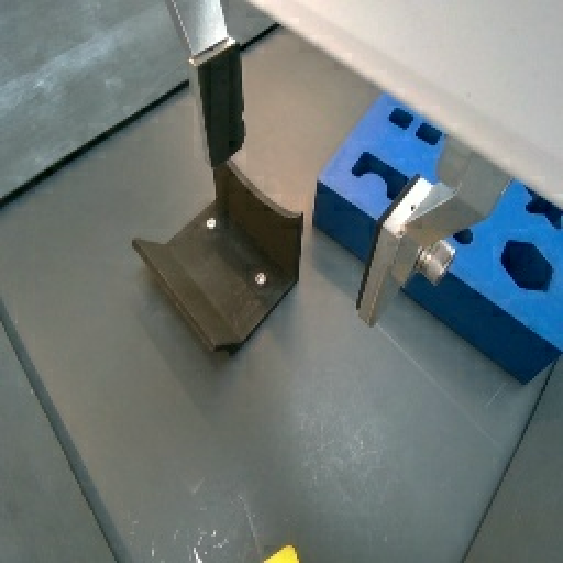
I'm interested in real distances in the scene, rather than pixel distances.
Distance (the spot at (155,172), the spot at (210,95))	11.4 inches.
range to the spot at (210,95)	5.8 inches.
depth reading for the spot at (341,216)	13.5 inches.
camera distance the spot at (155,172) minus the spot at (427,289)	3.7 inches.
the spot at (29,537) depth from viewpoint	8.5 inches.
the spot at (67,216) depth value	15.0 inches.
